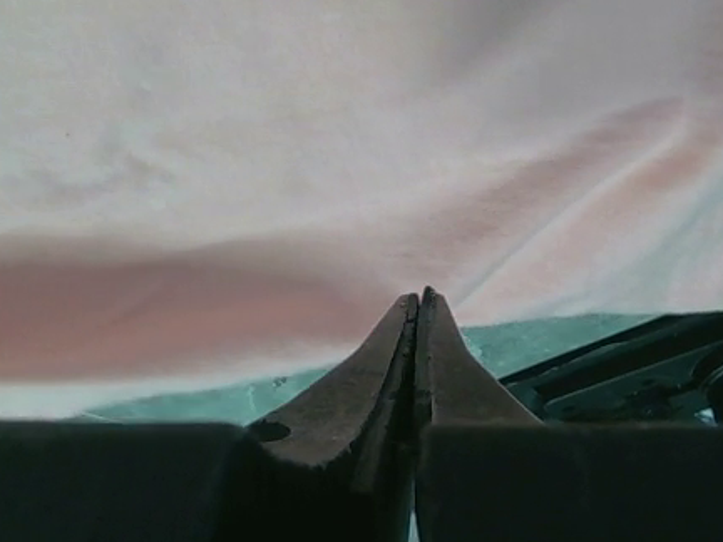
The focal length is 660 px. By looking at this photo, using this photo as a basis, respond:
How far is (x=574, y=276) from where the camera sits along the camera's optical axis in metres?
0.23

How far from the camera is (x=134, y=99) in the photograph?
169 mm

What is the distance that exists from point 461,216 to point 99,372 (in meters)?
0.15

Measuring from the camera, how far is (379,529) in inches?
2.60

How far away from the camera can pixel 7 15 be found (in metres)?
0.15

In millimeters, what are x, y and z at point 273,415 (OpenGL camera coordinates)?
(-11, -18, -84)

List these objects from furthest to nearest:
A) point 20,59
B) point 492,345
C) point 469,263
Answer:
point 492,345 → point 469,263 → point 20,59

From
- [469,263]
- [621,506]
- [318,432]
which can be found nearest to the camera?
[621,506]

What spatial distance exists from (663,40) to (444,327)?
9.6cm

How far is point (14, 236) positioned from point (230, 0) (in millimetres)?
113

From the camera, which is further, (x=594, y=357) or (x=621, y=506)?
(x=594, y=357)

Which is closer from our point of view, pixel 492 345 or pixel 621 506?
pixel 621 506

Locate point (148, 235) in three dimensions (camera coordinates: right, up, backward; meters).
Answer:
(-0.066, 0.012, -0.213)

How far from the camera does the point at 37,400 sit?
271mm

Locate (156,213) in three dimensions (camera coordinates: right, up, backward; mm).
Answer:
(-61, 18, -205)

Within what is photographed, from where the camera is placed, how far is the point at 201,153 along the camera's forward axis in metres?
0.18

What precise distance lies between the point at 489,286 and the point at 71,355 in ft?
0.51

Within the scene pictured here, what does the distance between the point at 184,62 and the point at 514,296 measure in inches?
5.48

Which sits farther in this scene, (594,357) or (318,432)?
(594,357)

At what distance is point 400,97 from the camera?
168 millimetres

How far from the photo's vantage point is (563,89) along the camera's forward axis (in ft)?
0.54

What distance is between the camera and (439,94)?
166 millimetres

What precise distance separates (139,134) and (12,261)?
0.08 meters
